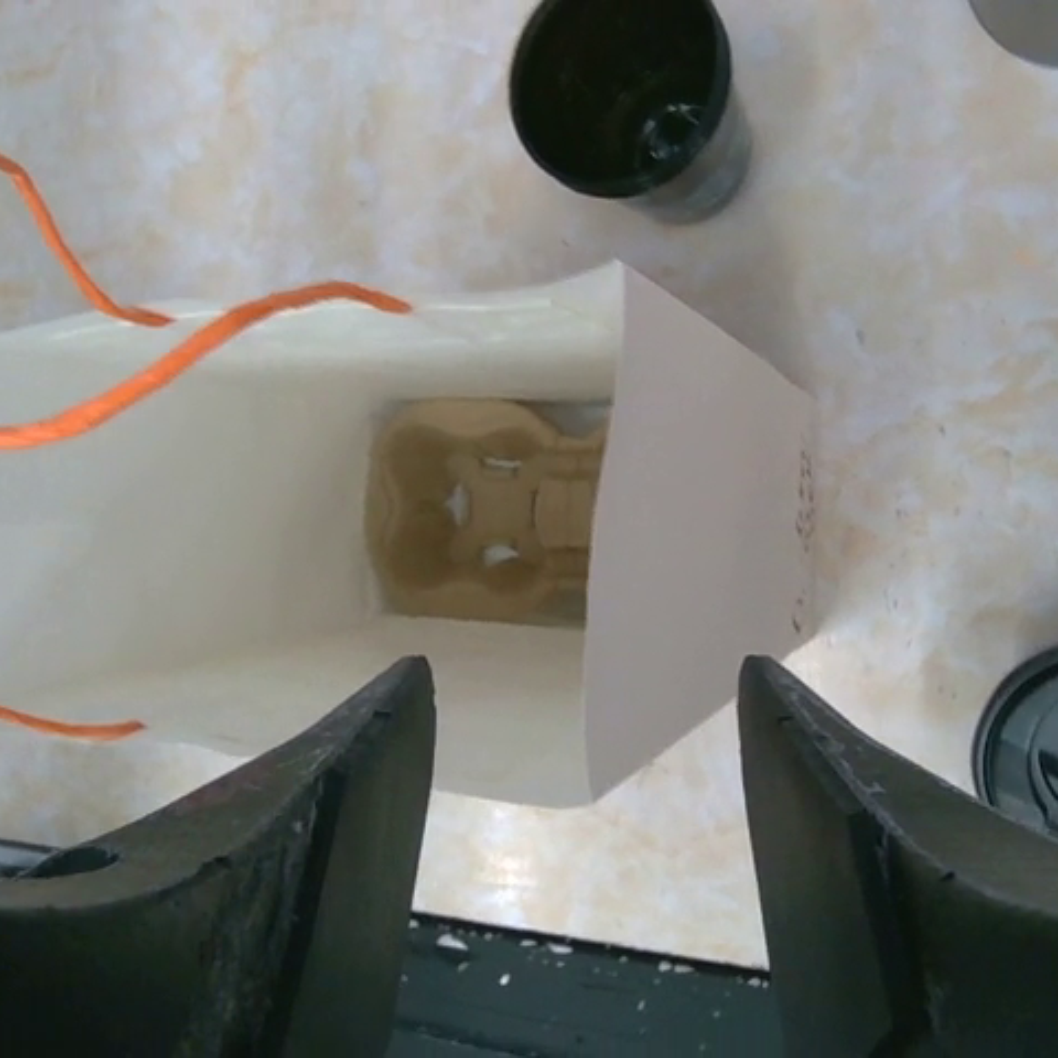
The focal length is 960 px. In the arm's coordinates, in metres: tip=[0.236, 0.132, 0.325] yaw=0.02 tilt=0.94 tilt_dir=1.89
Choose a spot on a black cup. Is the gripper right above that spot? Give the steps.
Black cup: at (620, 87)
Spot straight below the gripper: (854, 586)
Gap right in the image ≈ -0.096 m
Gap up in the image ≈ 0.226 m
Image right, in the arm's axes = (cos(yaw), sin(yaw)) = (cos(0.02), sin(0.02)) = (1.000, 0.020)
Image up, in the arm's axes = (-sin(yaw), cos(yaw)) = (-0.020, 1.000)
Move = gap right * image right + gap up * image up = -0.096 * (1.000, 0.020) + 0.226 * (-0.020, 1.000) = (-0.101, 0.224) m
Target = tip + move = (0.236, 0.132) + (-0.101, 0.224) = (0.135, 0.356) m
Distance to move = sqrt((-0.101)^2 + 0.224^2) = 0.246 m
Lined up (within 0.02 m)? 0.246 >= 0.02, so no
